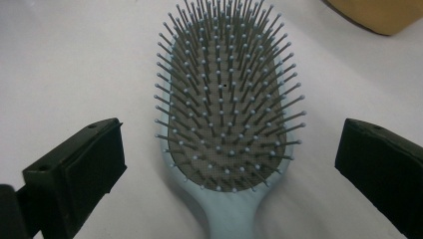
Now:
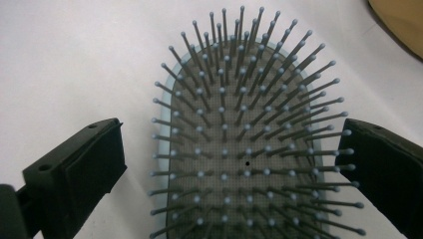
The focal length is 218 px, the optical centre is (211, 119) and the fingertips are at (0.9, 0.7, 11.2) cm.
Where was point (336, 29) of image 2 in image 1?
[296, 11]
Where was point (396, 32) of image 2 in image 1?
[341, 9]
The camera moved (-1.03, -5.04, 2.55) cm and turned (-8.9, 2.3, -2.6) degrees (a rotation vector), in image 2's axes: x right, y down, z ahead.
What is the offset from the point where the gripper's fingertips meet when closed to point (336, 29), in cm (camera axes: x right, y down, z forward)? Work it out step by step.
Same point in image 1: (296, 11)
Lens distortion: small
Without the rotation = (296, 11) rotated by (8.9, -2.3, 2.6) degrees = (299, -29)
Parallax in y = -29 - 29 = -58 px
Pixels from centre = -29 - 119 = -148 px
Depth = (focal length × move down - pixels from centre × move ahead) / parallax = (218 × (-5.04) - (-148) × 2.55) / (-58) = (-1098.72 - (-377.4)) / (-58) = -721.32 / (-58) = 12.4 cm
Right of the camera = (x - centre x) × depth / focal length = (336 - 211) × 12.4 / 218 = 7.1 cm
Down from the camera = (y - centre y) × depth / focal length = (29 - 119) × 12.4 / 218 = -5.1 cm
From the fingertips = (right, down, depth) - fingertips = (7.1, -5.1, 12.4) - (0.9, 0.7, 11.2) = (6.2, -5.8, 1.2) cm
Between the fingers? no
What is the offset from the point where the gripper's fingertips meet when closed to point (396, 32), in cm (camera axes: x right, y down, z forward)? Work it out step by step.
Same point in image 1: (341, 9)
Lens distortion: small
Without the rotation = (341, 9) rotated by (8.9, -2.3, 2.6) degrees = (347, -27)
Parallax in y = -27 - 32 = -59 px
Pixels from centre = -27 - 119 = -146 px
Depth = (focal length × move down - pixels from centre × move ahead) / parallax = (218 × (-5.04) - (-146) × 2.55) / (-59) = (-1098.72 - (-372.3)) / (-59) = -726.42 / (-59) = 12.3 cm
Right of the camera ≈ 10.6 cm
Down from the camera ≈ -5.0 cm
From the fingertips = (right, down, depth) - fingertips = (10.6, -5.0, 12.3) - (0.9, 0.7, 11.2) = (9.7, -5.7, 1.1) cm
Between the fingers? no
